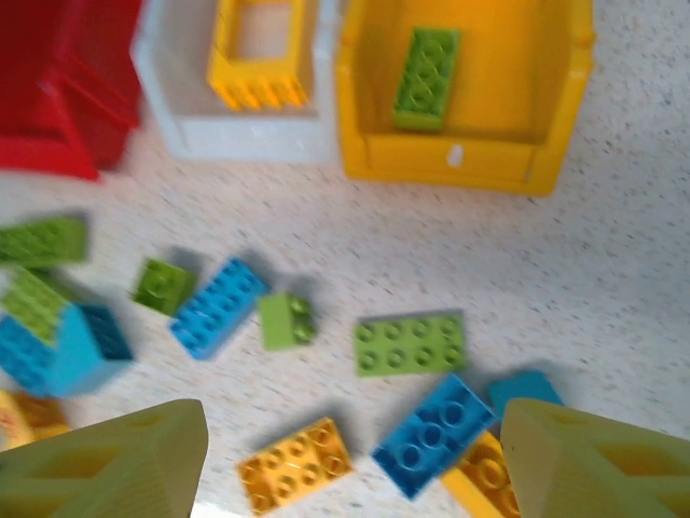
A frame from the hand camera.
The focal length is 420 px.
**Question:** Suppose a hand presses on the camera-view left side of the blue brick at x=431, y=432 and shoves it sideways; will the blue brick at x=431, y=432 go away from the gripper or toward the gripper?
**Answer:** Away from the gripper.

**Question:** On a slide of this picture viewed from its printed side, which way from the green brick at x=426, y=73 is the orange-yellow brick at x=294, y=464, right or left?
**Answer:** Left.

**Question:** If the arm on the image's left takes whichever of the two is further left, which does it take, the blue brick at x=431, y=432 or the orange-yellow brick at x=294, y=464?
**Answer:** The orange-yellow brick.

